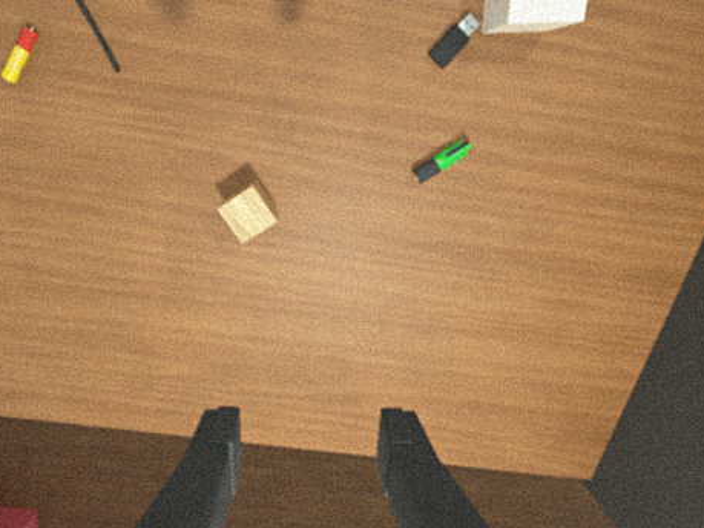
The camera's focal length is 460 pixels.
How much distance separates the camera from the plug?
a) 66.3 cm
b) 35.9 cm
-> b
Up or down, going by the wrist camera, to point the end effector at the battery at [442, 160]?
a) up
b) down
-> a
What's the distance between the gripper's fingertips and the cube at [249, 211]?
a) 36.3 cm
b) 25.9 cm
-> b
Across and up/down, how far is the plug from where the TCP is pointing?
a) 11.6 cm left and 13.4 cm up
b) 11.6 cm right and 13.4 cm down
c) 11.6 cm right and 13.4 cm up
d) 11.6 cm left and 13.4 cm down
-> c
